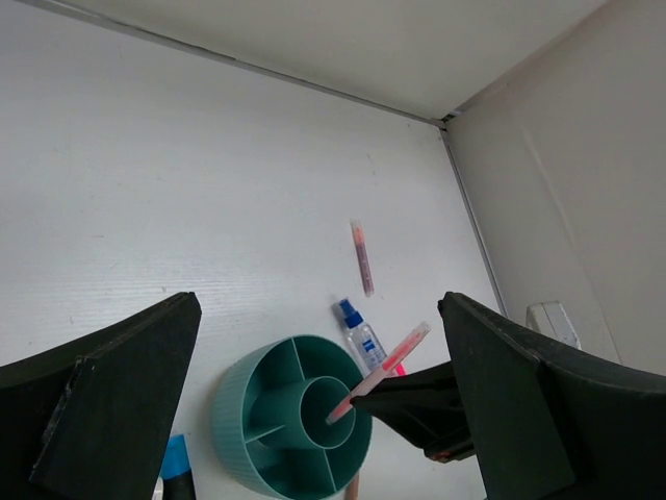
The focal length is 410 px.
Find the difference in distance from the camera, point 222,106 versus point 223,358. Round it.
12 cm

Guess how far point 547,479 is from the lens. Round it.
8 cm

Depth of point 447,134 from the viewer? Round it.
95 cm

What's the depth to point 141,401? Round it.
11 cm

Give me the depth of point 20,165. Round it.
39 cm

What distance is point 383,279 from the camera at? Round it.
64 cm

